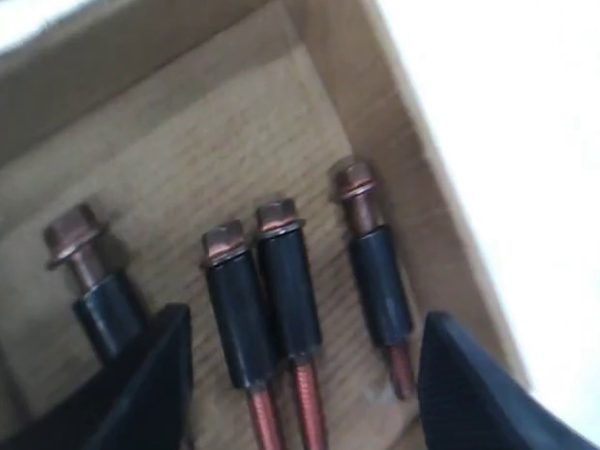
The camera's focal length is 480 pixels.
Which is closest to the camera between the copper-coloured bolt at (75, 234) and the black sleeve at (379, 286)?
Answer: The copper-coloured bolt sits closer.
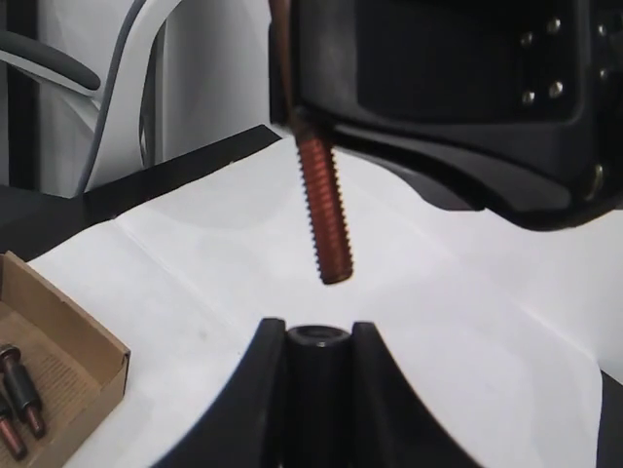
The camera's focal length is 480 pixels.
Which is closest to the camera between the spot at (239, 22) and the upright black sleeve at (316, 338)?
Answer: The upright black sleeve at (316, 338) sits closer.
